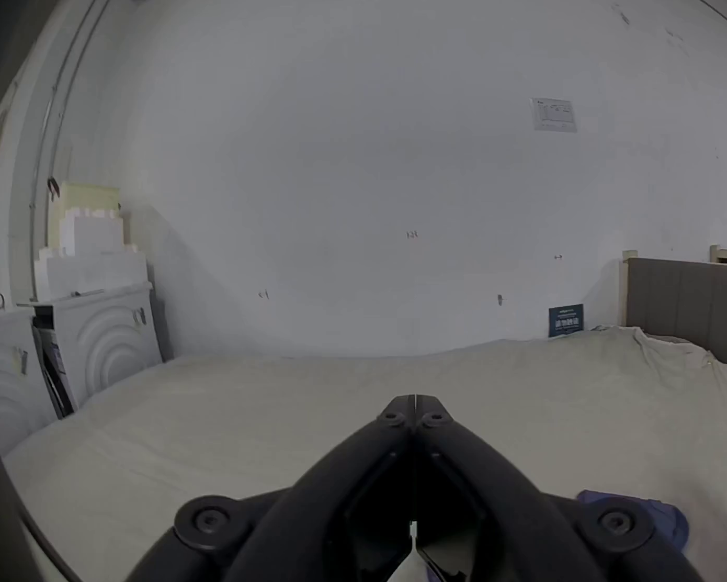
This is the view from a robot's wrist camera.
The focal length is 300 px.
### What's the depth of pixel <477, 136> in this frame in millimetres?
around 1028 millimetres

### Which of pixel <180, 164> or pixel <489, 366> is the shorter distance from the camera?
pixel <489, 366>

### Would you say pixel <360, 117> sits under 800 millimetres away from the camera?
nope

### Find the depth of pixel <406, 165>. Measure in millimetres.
around 1091 millimetres

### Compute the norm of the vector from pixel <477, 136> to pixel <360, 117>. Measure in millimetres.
around 495 millimetres

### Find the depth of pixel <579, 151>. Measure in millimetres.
around 954 millimetres

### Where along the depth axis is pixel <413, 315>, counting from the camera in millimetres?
around 1166 millimetres

